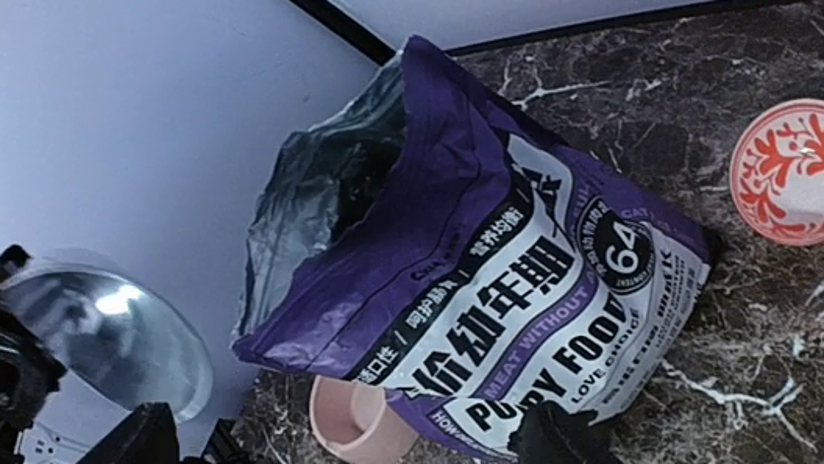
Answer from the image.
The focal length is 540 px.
- tcp to the bag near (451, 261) along the approach axis, how far
Report lengths in cm.
- Roughly 14.5cm ahead of the tips.
- Relative to my gripper, is the bag on the left or the right?
- Hmm, right.
